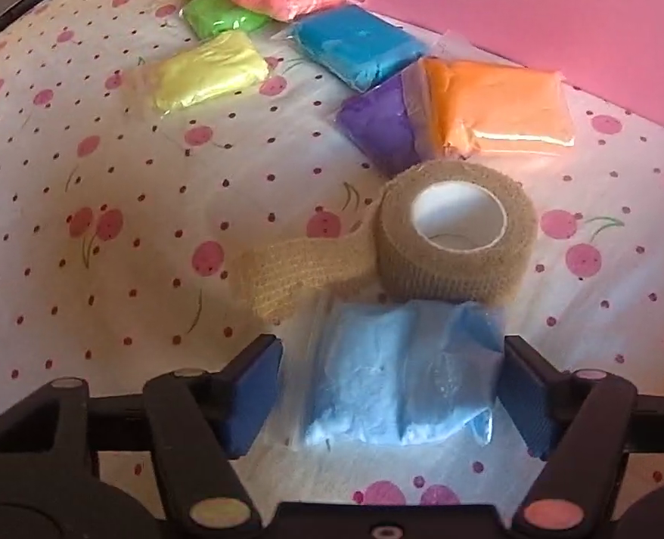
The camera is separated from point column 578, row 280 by 6.5 inches.
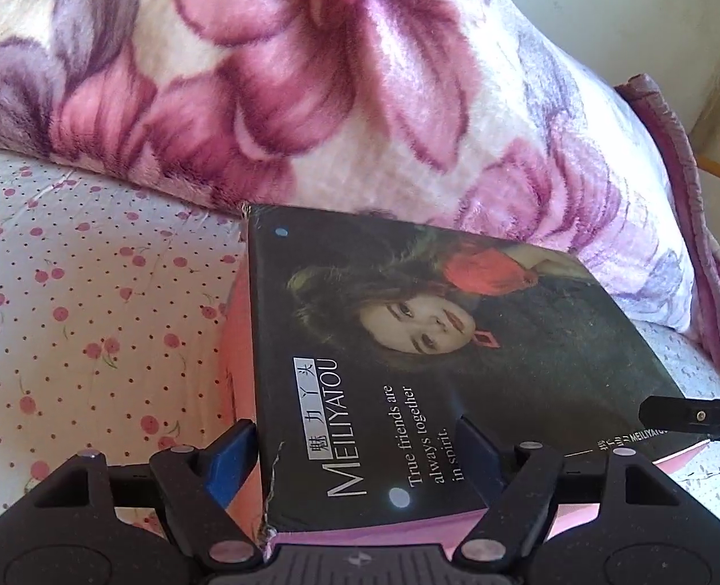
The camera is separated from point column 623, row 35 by 39.1 inches.
